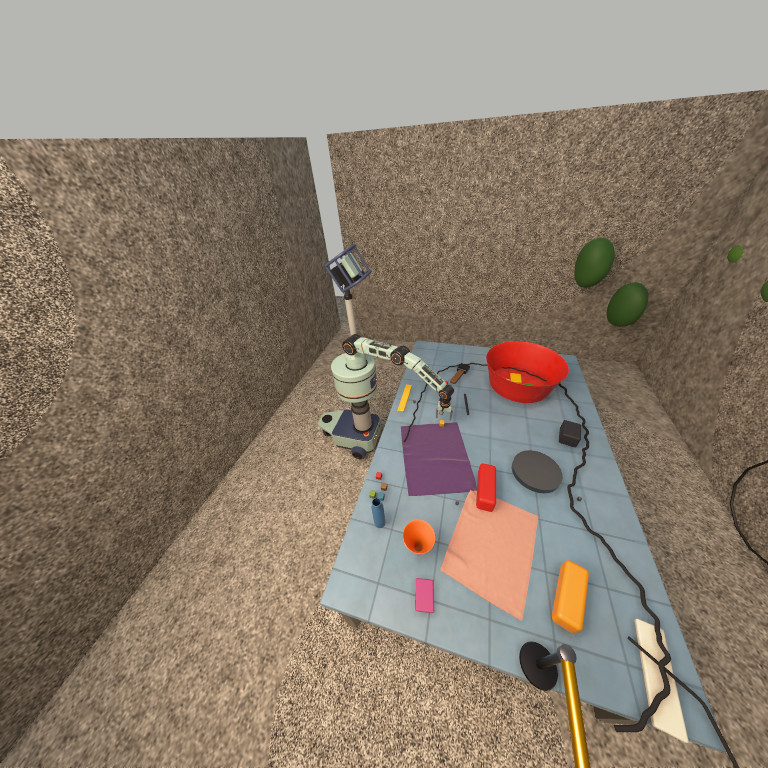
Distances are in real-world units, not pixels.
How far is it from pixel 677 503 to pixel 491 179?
317.2cm

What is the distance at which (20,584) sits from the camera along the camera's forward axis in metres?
1.39

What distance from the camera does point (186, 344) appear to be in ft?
6.74

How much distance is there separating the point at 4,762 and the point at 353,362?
8.972 ft

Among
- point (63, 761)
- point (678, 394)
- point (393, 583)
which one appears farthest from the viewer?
point (678, 394)

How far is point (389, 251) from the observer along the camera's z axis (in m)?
3.38

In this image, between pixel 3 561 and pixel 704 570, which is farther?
pixel 704 570

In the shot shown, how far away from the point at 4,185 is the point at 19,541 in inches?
64.00

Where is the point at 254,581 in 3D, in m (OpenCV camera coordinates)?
(-0.894, 1.363, 1.930)

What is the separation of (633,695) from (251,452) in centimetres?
285.8

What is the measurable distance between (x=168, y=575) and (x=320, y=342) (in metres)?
2.86

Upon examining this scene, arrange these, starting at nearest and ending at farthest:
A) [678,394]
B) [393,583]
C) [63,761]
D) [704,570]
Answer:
[393,583] → [63,761] → [704,570] → [678,394]

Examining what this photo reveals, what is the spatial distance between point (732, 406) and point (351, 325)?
117.67 inches

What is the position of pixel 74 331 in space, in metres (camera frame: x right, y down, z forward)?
(-1.609, -0.273, 1.454)

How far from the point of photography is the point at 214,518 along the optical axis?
2288 millimetres

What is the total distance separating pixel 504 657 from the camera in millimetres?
1063

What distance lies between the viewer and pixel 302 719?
1447 millimetres

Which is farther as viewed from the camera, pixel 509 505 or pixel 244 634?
pixel 244 634

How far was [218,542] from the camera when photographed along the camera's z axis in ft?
7.03

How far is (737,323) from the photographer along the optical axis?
2205 millimetres

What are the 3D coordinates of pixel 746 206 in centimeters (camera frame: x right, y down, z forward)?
(293.5, -143.7, 226.4)

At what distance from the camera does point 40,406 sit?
137.1 centimetres
